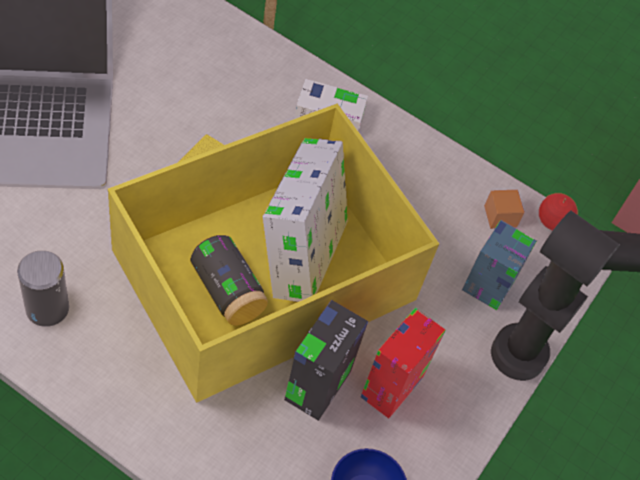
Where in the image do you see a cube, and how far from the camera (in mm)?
(504, 207), 1793 mm

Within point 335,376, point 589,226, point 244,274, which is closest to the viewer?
point 589,226

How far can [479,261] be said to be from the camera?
166.8cm

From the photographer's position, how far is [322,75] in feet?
6.456

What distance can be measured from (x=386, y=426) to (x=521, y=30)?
1.963 m

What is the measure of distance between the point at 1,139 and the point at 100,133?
164mm

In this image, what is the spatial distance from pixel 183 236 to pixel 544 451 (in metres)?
1.181

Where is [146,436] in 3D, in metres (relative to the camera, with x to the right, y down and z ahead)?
(-0.253, 0.286, 1.542)

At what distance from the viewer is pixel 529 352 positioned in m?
1.627

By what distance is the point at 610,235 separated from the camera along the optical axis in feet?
4.451

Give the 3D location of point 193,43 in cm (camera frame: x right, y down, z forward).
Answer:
(-23.5, -36.5, 197.0)

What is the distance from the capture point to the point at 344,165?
69.30 inches

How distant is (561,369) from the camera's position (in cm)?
262.0

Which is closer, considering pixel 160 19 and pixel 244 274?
pixel 244 274

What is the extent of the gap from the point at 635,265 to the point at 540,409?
1234 millimetres

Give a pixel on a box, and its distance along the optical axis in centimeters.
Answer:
(306, 219), 152.7 centimeters

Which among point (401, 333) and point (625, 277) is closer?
point (401, 333)

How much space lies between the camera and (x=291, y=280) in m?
1.598

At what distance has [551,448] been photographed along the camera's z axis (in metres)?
2.500
